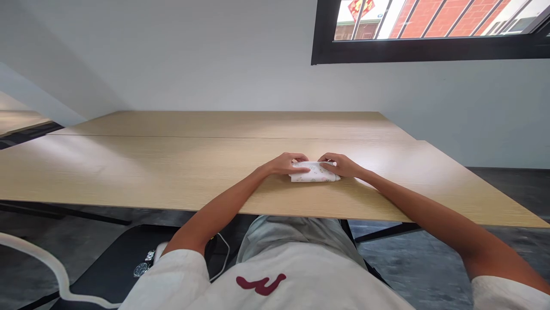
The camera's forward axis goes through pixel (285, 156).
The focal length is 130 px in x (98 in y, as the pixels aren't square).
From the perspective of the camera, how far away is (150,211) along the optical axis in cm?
105.1

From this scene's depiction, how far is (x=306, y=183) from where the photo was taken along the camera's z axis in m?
0.385

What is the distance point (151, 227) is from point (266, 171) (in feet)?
2.476

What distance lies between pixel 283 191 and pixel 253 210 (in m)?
0.096

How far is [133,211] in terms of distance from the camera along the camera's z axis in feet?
3.423

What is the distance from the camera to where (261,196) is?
0.361 m

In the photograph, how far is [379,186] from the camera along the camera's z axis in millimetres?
336

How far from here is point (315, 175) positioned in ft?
1.251

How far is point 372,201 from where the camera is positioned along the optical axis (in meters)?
0.344

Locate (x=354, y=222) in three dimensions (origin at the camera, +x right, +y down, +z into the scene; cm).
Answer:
(52.2, 67.0, 101.6)

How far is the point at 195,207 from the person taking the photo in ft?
1.128

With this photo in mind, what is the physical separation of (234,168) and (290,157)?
21.5 cm

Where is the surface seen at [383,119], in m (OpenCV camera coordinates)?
(0.549, -0.265, 0.749)

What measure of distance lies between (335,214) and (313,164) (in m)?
0.178

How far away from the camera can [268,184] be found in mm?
390

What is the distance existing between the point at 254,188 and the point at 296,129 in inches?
17.41

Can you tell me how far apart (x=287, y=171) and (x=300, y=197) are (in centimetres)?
9.6

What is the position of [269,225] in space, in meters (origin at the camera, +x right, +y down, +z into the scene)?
(-0.048, 0.278, 0.407)
